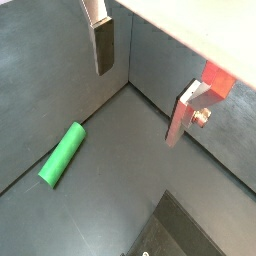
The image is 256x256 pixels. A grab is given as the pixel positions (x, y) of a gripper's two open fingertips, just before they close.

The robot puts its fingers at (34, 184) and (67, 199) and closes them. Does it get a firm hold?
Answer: No

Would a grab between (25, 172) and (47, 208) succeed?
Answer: No

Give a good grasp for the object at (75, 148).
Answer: [[50, 152], [81, 164]]

